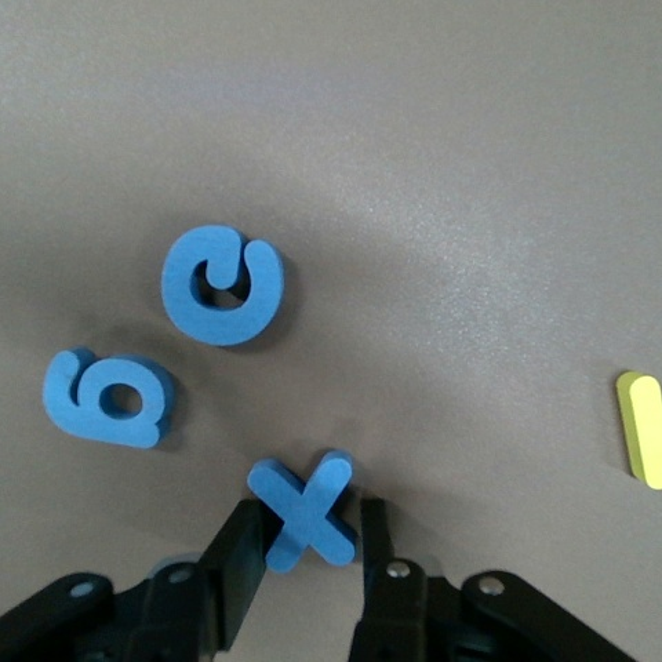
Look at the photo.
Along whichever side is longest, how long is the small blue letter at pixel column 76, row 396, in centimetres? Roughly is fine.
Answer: Around 3 centimetres.
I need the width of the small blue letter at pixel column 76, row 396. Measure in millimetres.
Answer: Around 23 millimetres.
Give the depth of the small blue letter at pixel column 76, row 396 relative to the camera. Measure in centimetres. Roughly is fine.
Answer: Around 14 centimetres.
